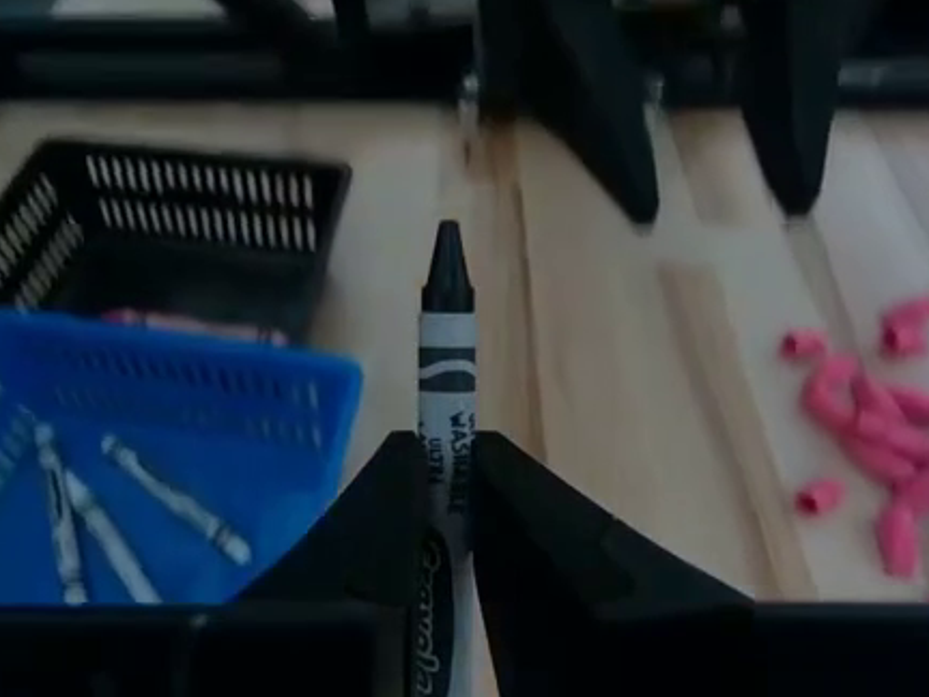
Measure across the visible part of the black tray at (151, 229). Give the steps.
True span ~ 7.8 cm
Opposite edges: (132, 307), (144, 146)
Span in pixels = sqrt((144 - 132)**2 + (307 - 146)**2) = 161 px
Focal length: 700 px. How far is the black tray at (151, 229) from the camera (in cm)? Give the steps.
Depth = focal length * true span / span in pixels = 700 * 7.8 / 161 = 33.9 cm
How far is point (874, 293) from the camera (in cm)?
33.6
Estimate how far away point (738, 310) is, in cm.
33.2
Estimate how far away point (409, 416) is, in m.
0.301
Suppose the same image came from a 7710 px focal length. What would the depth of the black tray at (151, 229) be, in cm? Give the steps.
Depth = focal length * true span / span in pixels = 7710 * 7.8 / 161 = 373.5 cm
